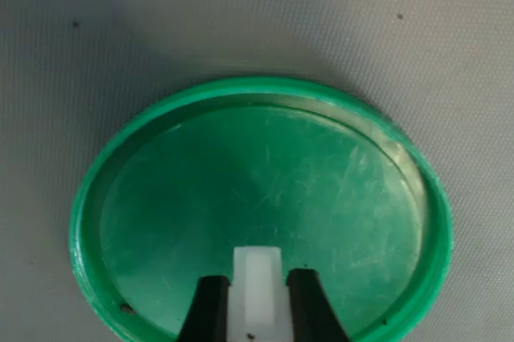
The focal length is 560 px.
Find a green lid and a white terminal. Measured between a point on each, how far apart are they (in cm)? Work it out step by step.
Green lid: at (332, 200), depth: about 12.8 cm
White terminal: at (257, 297), depth: about 10.1 cm
Difference in the image plane: about 2.4 cm
Depth difference = 12.8 - 10.1 = 2.7 cm
Straight-line distance = sqrt(difference in the image plane^2 + depth difference^2) = sqrt(2.4^2 + 2.7^2) = 3.6 cm
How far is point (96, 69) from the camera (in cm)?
11.6
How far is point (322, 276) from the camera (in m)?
0.139
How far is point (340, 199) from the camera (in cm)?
12.8
